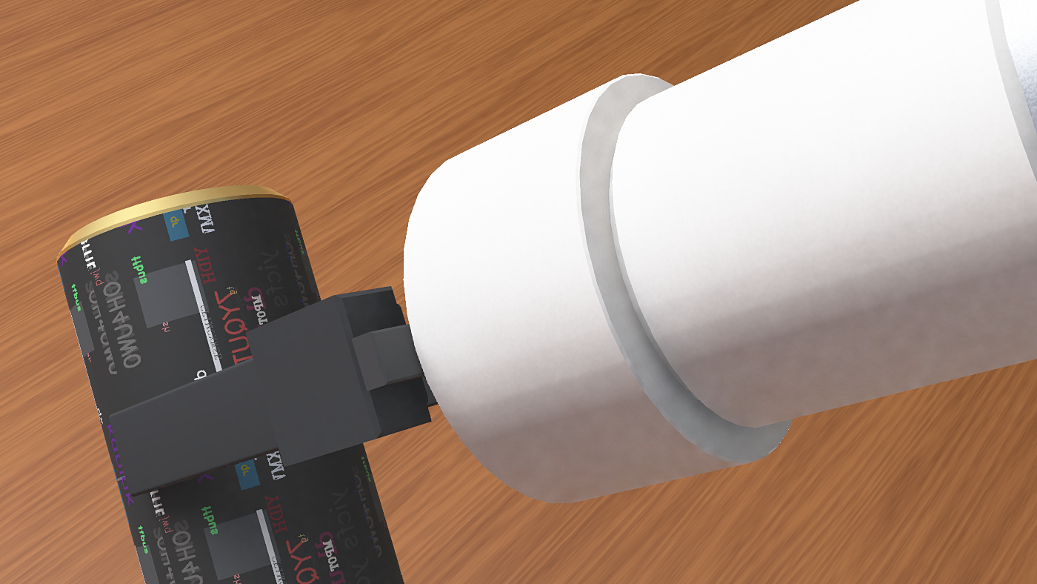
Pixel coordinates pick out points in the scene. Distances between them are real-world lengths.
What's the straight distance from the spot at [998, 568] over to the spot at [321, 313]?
584 millimetres.

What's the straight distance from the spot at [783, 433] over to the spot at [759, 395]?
36 millimetres.

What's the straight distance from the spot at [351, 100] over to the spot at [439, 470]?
505 millimetres.

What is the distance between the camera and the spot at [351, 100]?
1149 millimetres.

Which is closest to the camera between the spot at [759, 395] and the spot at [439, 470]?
The spot at [759, 395].

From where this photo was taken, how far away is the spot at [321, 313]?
230 millimetres.

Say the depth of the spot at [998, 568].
691 millimetres.

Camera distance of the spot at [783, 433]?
242 millimetres.

